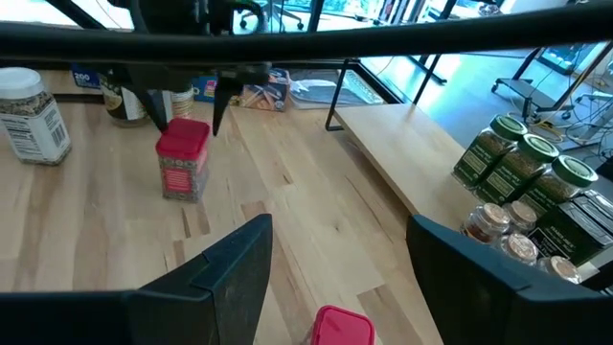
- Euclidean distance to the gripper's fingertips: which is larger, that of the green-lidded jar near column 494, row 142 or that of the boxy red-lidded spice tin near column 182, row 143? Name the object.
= green-lidded jar
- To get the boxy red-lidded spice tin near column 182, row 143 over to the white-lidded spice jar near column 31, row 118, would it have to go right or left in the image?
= left
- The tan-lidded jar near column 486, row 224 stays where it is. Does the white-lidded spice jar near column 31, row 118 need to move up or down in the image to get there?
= down
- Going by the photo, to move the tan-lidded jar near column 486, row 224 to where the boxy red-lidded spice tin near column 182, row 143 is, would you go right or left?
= left
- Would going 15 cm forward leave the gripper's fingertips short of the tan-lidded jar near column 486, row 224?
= Yes.
